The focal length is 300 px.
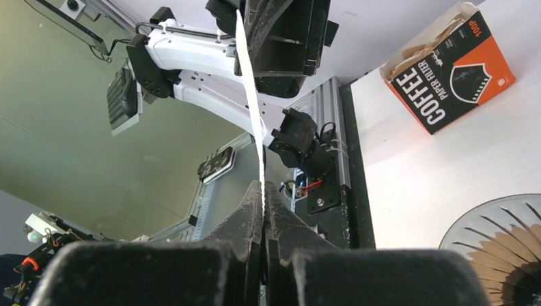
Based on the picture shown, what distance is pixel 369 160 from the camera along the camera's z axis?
1.772 feet

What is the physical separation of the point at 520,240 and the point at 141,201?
4.634 feet

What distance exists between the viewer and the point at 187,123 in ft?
3.494

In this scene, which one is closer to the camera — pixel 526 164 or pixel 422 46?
pixel 526 164

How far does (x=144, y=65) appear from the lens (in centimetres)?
45.2

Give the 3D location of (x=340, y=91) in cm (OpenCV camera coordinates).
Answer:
(17.7, -15.5, 75.1)

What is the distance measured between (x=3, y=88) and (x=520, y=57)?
4.733ft

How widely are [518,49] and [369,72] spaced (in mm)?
344

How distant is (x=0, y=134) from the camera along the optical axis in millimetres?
1166

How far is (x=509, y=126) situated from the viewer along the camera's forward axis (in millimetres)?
396

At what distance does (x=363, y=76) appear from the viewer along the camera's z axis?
2.530 feet

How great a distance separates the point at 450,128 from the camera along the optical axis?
461 millimetres

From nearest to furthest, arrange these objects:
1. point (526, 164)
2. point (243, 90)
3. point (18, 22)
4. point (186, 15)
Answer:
point (526, 164), point (243, 90), point (186, 15), point (18, 22)

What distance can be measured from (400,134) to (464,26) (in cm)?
19.7

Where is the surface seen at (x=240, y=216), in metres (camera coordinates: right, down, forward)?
(-0.010, 0.021, 0.097)

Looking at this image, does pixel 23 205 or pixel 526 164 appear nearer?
pixel 526 164

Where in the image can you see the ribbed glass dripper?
(504, 252)

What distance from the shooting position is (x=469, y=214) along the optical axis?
0.711 feet
